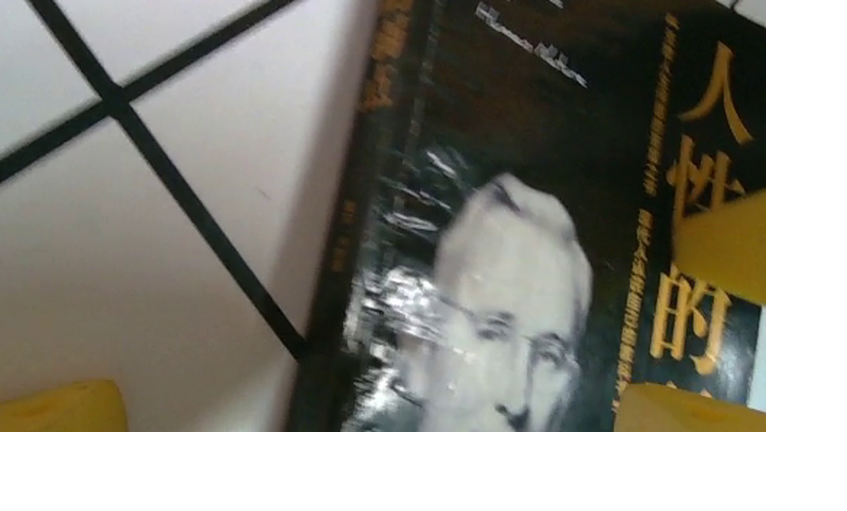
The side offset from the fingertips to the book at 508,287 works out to 3.4 cm to the right.
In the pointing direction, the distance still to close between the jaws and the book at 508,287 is 4.6 cm.
